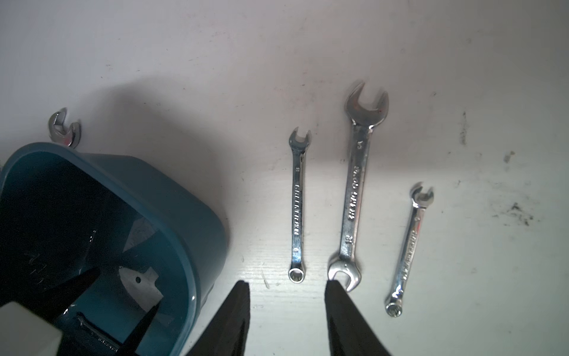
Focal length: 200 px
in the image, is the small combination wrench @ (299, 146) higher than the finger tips Yes.
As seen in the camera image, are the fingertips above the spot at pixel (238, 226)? No.
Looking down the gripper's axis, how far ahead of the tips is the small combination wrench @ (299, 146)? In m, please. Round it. Depth-wise, along the approach, the small combination wrench @ (299, 146) lies in front of the fingers by 0.09 m.
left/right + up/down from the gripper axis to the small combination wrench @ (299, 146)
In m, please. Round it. To center the small combination wrench @ (299, 146) on the tool axis, the gripper moves 0.01 m to the right and 0.04 m up.
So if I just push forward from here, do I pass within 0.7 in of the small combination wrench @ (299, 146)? No.
